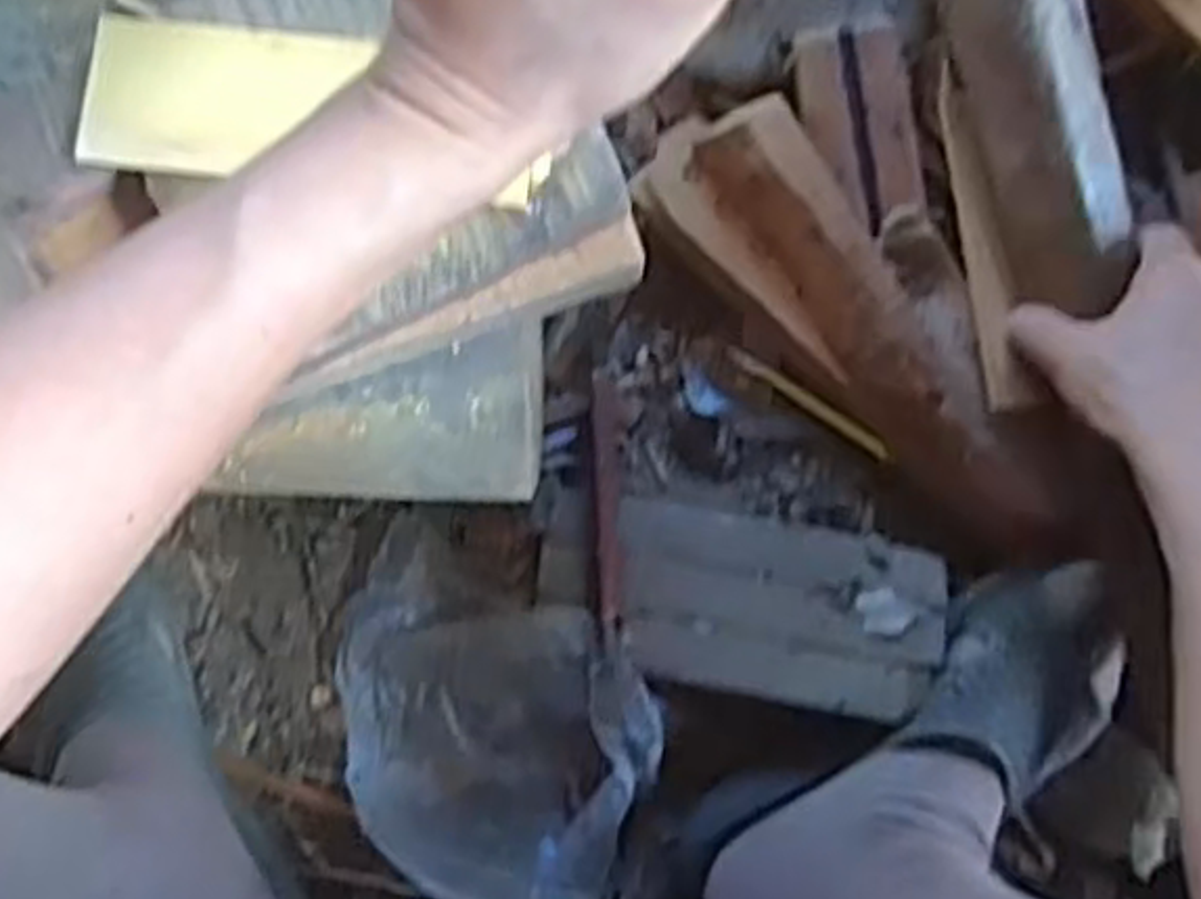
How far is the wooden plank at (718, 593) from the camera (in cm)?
59.6
